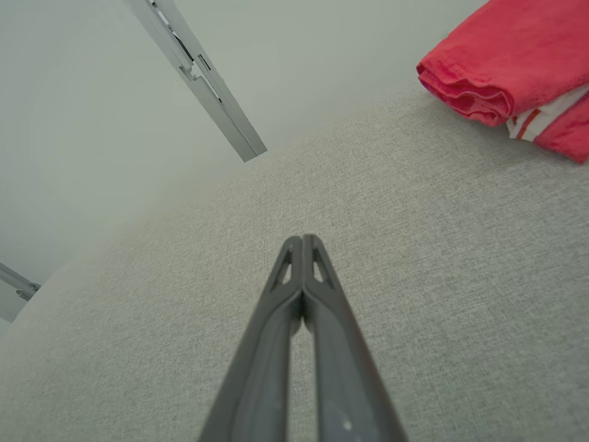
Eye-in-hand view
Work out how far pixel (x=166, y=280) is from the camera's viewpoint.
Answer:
12.1 inches
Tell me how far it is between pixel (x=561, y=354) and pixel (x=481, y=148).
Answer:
5.8 inches
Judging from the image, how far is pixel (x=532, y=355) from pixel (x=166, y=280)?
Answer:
11.6 inches
